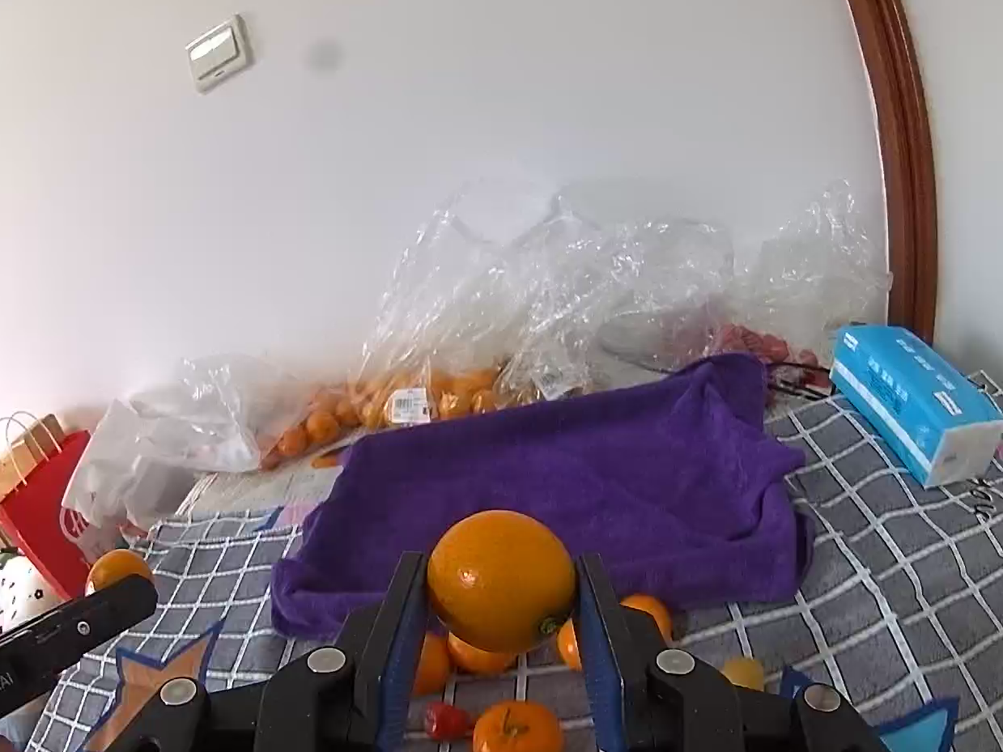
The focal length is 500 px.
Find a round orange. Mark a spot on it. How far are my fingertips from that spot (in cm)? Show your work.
Where the fingertips would meet: pixel (504, 579), depth ≈ 12.9 cm
Round orange: pixel (502, 581), depth ≈ 10.2 cm
Forward = object depth − fingertip depth = 10.2 − 12.9 = -2.7 cm
Right of the fingertips ≈ -0.1 cm
Down from the fingertips ≈ -0.7 cm
Total distance = √(forward² + right² + down²) = √((-2.7)² + (-0.1)² + (-0.7)²) = 2.8 cm
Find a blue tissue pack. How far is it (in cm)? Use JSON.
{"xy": [925, 413], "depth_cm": 25.3}
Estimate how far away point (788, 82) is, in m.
0.392
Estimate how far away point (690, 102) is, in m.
0.427
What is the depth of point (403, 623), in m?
0.091
